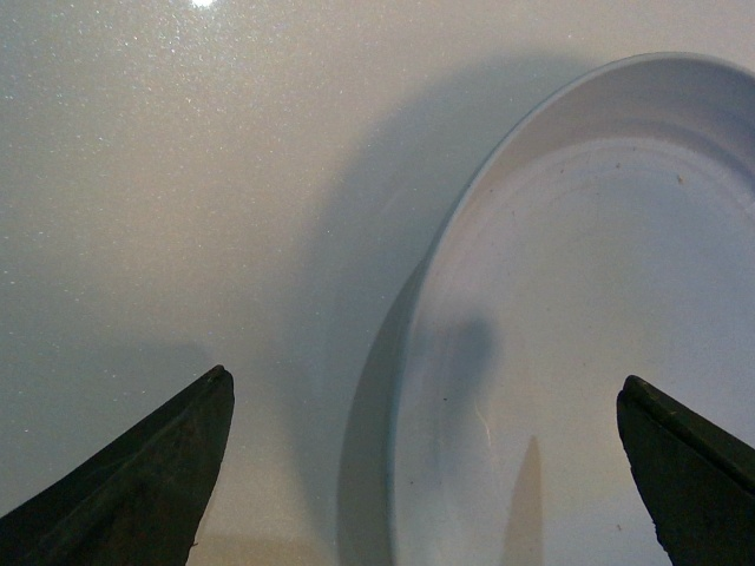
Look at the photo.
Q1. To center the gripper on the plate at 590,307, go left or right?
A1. Hmm, right.

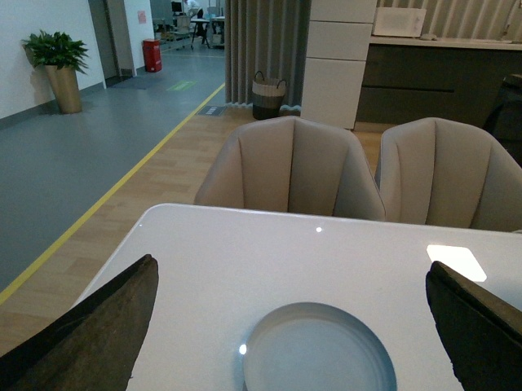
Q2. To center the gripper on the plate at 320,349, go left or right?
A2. Hmm, right.

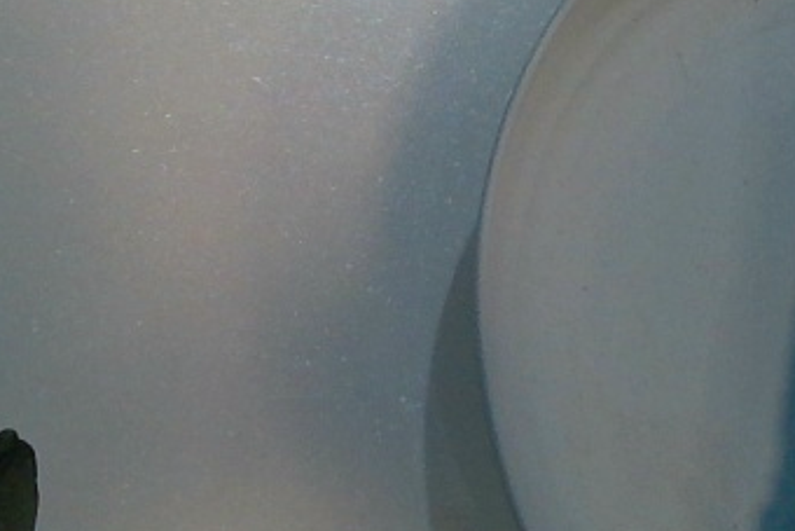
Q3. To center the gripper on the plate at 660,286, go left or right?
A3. Hmm, right.

